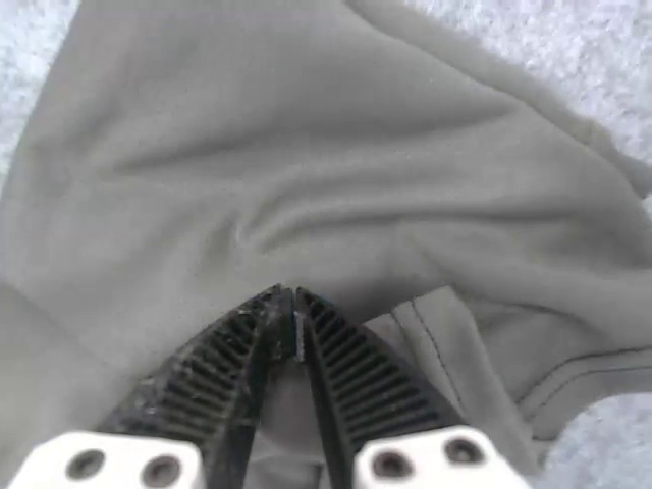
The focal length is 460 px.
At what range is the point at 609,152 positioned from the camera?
0.137 meters

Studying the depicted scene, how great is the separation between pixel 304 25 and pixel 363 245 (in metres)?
0.060

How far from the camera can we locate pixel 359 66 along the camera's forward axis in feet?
0.394

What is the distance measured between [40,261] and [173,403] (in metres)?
0.073

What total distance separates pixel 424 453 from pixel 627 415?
13.8 centimetres

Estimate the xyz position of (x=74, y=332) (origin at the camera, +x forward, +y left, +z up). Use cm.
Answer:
(13.9, 7.3, -2.8)

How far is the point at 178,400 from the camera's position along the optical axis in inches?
3.45

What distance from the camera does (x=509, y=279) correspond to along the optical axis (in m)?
0.136

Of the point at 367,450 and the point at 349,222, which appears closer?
the point at 367,450

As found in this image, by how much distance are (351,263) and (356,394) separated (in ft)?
0.163

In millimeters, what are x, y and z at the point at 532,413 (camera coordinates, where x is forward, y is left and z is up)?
(148, -67, -55)

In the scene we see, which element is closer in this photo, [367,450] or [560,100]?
[367,450]

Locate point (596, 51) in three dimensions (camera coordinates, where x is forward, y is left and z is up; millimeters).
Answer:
(132, -78, 53)

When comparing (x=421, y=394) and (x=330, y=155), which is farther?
(x=330, y=155)

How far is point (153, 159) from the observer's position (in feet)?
0.418

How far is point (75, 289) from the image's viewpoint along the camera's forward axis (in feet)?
0.444

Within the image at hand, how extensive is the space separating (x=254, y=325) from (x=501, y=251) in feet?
0.243

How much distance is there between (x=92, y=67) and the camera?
0.121m

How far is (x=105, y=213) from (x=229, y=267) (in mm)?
38

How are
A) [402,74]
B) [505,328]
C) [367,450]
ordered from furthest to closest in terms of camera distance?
1. [505,328]
2. [402,74]
3. [367,450]

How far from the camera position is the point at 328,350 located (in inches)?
4.21

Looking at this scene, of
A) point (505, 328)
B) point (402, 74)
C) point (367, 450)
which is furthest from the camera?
point (505, 328)

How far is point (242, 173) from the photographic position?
0.427 feet
